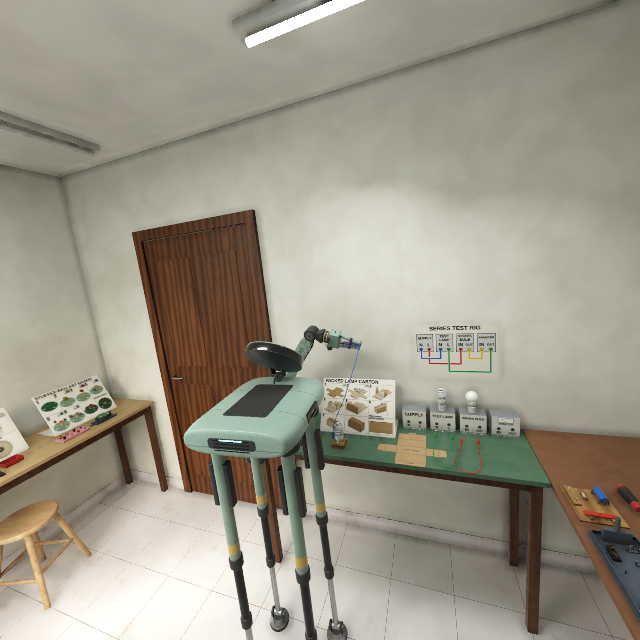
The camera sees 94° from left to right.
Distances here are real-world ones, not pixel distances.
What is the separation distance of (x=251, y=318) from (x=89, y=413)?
1.441 m

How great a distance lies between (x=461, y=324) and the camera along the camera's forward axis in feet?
5.008

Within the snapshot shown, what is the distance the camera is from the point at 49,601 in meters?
1.664

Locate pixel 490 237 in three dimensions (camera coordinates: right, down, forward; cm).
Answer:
(81.5, -39.4, 141.2)

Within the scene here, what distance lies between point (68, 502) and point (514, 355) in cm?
321.4

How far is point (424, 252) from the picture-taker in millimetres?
1522

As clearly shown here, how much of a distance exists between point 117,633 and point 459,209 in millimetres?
2728

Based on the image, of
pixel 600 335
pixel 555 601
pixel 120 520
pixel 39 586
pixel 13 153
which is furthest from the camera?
pixel 120 520

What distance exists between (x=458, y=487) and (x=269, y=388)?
1325mm

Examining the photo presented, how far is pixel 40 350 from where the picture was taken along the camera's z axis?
211.3 cm

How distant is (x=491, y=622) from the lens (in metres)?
1.392

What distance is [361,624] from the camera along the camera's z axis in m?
1.436

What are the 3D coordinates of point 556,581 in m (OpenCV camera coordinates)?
(1.227, 1.356, 1.533)

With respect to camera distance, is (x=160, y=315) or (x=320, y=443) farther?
(x=160, y=315)

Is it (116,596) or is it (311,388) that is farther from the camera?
(116,596)

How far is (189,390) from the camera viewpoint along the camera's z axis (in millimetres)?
2231

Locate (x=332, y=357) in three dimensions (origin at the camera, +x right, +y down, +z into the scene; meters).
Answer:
(0.077, 0.230, 1.810)

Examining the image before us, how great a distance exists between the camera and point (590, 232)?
4.218 feet

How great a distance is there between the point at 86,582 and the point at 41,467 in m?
0.759

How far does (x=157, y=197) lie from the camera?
6.580ft

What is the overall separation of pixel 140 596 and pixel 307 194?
8.061ft

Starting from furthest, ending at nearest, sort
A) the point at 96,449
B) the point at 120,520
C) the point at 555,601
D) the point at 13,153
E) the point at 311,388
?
the point at 96,449 > the point at 120,520 > the point at 13,153 > the point at 555,601 > the point at 311,388

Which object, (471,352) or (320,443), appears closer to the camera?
(320,443)
